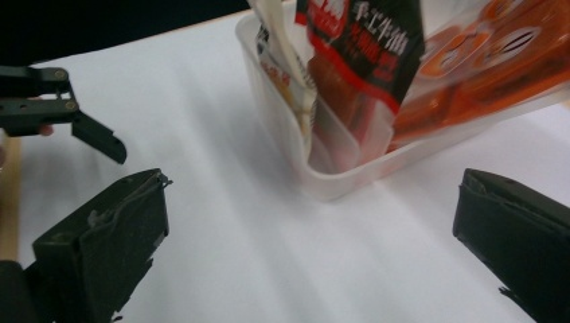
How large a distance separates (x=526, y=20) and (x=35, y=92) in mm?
327

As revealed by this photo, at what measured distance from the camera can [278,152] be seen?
0.878 ft

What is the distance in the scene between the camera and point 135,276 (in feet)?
0.23

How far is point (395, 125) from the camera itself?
237 millimetres

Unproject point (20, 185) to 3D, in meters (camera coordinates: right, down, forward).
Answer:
(-0.228, 0.021, 0.251)

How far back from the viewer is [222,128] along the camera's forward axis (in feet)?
0.93

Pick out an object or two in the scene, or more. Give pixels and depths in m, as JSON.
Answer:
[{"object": "bin", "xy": [336, 182], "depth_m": 0.201}, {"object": "black packet", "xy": [363, 46], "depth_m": 0.172}, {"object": "white packet", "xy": [282, 61], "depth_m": 0.168}, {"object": "orange bag", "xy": [496, 61], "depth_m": 0.180}]

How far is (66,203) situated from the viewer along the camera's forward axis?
241 millimetres

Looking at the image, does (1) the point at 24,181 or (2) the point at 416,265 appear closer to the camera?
(2) the point at 416,265

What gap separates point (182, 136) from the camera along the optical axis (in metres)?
0.28

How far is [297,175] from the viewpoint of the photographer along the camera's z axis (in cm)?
24.8

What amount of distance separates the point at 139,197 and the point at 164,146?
8.56 inches

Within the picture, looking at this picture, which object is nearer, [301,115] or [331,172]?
[301,115]

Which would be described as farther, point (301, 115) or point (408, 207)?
point (408, 207)

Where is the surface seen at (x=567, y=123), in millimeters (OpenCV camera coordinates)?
(276, -37, 283)

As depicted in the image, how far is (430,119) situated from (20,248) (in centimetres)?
32.4

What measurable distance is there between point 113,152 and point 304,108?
0.440 ft

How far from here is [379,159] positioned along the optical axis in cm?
20.3
